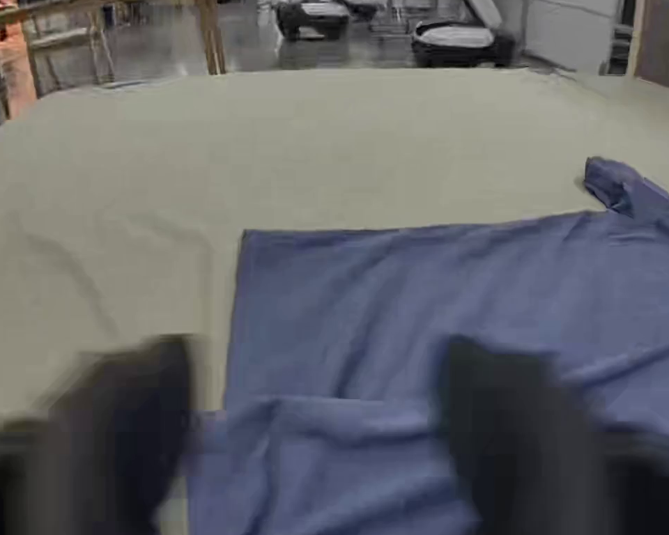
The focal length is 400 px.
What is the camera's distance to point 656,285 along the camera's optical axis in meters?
0.34

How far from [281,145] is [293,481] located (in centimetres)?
51.6

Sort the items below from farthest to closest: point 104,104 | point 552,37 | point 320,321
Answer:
1. point 552,37
2. point 104,104
3. point 320,321

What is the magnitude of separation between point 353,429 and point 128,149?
606 millimetres

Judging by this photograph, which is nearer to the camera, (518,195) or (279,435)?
(279,435)

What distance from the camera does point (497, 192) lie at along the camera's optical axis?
0.51 m

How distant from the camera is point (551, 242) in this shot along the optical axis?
16.32 inches

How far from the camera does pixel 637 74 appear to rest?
989 millimetres

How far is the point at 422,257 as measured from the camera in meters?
0.40

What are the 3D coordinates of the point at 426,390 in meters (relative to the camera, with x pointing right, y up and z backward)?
(0.068, -0.095, -0.292)

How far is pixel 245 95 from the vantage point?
826 mm

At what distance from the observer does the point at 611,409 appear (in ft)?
0.88

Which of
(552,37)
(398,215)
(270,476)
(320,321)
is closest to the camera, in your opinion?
(270,476)

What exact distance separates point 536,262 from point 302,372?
265 millimetres

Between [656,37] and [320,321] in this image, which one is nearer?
[320,321]

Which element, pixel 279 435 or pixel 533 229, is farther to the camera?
pixel 533 229

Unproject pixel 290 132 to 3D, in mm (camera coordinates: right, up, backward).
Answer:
(-78, 235, -661)

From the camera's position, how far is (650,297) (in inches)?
13.20

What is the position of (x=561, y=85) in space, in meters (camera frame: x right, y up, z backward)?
(0.666, 0.482, -0.934)

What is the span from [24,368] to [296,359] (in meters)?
0.25

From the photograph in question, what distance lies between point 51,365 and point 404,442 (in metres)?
0.29

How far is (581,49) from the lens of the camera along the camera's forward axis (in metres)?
2.28

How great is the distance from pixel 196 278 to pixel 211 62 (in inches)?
59.18
